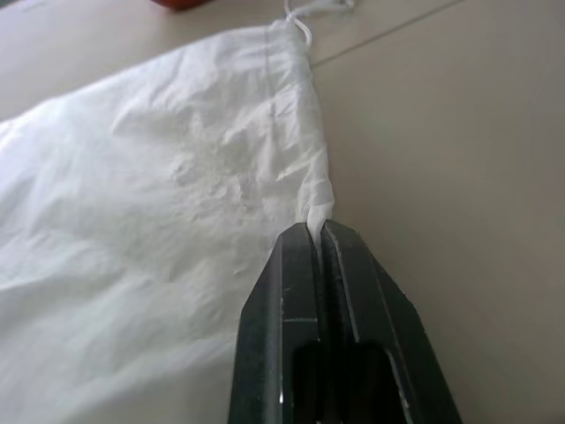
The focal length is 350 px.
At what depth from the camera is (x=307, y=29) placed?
0.625 ft

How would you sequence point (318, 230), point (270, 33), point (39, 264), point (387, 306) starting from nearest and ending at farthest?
point (387, 306) → point (318, 230) → point (39, 264) → point (270, 33)

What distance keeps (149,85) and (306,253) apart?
14.8cm

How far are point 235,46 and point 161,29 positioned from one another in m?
0.123

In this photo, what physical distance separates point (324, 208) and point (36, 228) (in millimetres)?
111

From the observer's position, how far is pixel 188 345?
88 millimetres

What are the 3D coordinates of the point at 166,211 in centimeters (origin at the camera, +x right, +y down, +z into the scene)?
(-4.0, 0.0, 12.1)

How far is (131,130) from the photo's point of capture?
0.164 m

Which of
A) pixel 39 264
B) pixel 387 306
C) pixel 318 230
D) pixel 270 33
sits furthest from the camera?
pixel 270 33

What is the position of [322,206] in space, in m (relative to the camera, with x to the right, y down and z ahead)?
(0.012, -0.002, 0.102)

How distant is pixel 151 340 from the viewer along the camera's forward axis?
0.305 ft

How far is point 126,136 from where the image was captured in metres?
0.163

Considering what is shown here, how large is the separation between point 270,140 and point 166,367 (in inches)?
3.26

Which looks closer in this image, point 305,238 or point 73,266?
point 305,238

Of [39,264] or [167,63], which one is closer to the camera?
[39,264]

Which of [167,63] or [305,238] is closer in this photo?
[305,238]

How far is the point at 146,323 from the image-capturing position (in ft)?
0.316

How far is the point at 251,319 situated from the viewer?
6.4 cm

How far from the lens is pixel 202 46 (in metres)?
0.189

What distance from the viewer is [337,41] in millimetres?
178

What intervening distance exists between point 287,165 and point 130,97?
10.8cm

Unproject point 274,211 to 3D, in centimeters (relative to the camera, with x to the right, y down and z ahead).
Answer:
(-0.3, 0.0, 11.1)

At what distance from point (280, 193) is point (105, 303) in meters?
0.063
